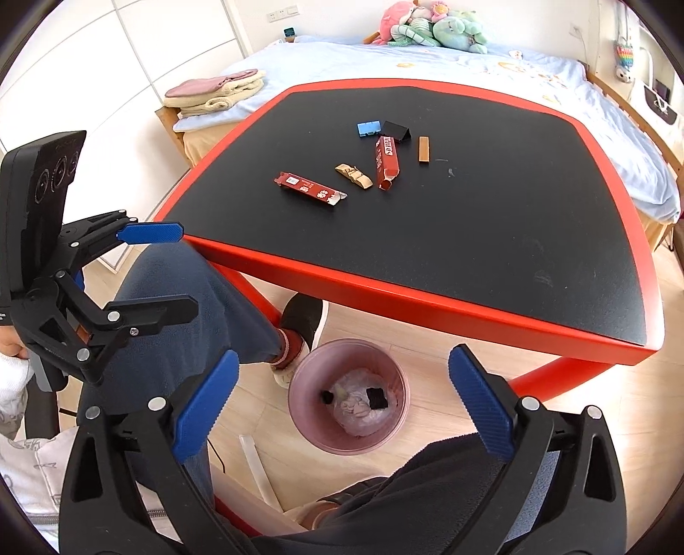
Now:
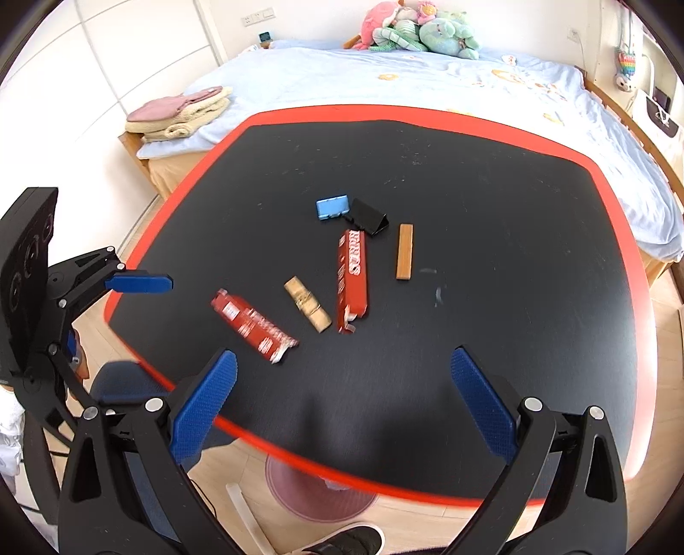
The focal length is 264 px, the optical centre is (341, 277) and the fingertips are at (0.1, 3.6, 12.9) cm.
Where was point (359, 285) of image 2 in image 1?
[392, 160]
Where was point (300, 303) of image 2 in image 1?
[348, 173]
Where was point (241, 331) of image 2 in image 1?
[301, 189]
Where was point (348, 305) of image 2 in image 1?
[385, 169]
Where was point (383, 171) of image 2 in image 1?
[405, 112]
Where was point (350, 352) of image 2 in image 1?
[387, 206]
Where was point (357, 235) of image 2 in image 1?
[388, 138]
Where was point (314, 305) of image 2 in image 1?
[359, 173]
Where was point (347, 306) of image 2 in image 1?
[385, 169]
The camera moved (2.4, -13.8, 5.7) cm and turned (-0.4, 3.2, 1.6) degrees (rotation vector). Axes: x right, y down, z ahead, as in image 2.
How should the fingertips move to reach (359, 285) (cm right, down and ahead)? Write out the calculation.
Same point in image 1: (392, 160)
Lens distortion: too large to triangulate
Depth by eye ≈ 21.1 cm
Right of the camera = (x − centre x) × depth ÷ focal length = (359 − 341) × 21.1 ÷ 264 = 1.4 cm
Down from the camera = (y − centre y) × depth ÷ focal length = (285 − 277) × 21.1 ÷ 264 = 0.6 cm
From the fingertips = (right, down, depth) − fingertips = (1.4, 0.6, 21.1) − (0.1, 3.6, 12.9) = (1.3, -3.0, 8.2) cm
Between the fingers? no
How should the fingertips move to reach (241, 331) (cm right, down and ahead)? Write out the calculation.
Same point in image 1: (301, 189)
Lens distortion: small
Corrected for the turn = (301, 189) rotated by (0.4, -3.2, -1.6) degrees = (283, 187)
Shift in y = 187 − 331 = -144 px
Pixels from centre = 187 − 277 = -90 px
Depth = (focal length × move down − pixels from centre × move ahead) ÷ shift = (264 × (-13.8) − (-90) × 5.7) ÷ (-144) = (-3643.2 − (-513)) ÷ (-144) = -3130.2 ÷ (-144) = 21.7 cm
Right of the camera ≈ -8.8 cm
Down from the camera ≈ 4.8 cm
From the fingertips = (right, down, depth) − fingertips = (-8.8, 4.8, 21.7) − (0.1, 3.6, 12.9) = (-8.9, 1.2, 8.8) cm
Between the fingers? no
